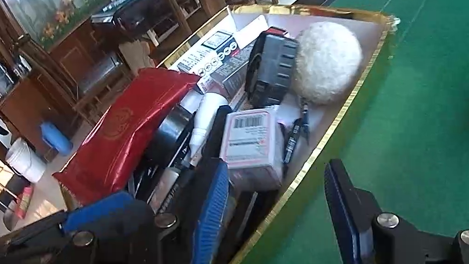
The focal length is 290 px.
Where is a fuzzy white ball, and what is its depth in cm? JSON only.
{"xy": [329, 64], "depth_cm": 21.6}
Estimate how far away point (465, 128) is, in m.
0.184
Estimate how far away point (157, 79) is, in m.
0.287
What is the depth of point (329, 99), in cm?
23.1
